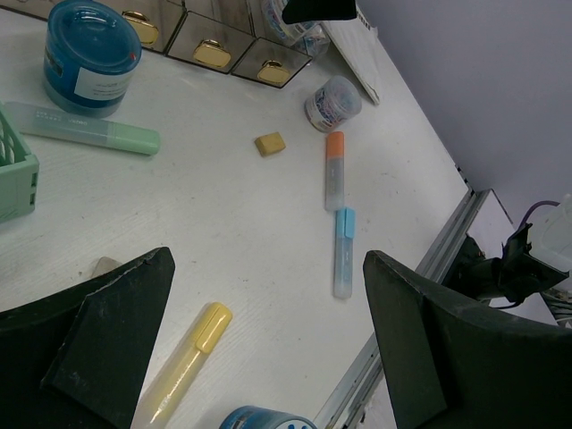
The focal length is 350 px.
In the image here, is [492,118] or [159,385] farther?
[492,118]

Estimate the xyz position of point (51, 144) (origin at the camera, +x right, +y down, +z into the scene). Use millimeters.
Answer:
(-188, -61, 287)

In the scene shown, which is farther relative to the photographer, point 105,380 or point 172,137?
point 172,137

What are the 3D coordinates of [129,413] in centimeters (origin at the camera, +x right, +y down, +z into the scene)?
(-4.8, 6.2, 11.1)

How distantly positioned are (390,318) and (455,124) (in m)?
0.742

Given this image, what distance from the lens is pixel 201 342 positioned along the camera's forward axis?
0.294 meters

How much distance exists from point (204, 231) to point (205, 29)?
8.03 inches

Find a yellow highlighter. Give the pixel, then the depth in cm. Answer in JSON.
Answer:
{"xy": [183, 366], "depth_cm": 28.2}

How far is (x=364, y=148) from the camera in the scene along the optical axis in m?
0.543

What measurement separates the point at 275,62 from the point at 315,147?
12.1 cm

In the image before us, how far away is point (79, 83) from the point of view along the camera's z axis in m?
0.269

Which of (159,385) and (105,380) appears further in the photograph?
(159,385)

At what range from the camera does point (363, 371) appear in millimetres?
409

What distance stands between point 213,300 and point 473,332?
286 mm

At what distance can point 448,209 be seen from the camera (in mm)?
638

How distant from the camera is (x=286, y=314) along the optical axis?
37.0 centimetres

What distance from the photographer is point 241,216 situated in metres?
0.375

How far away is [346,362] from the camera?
39.7 cm
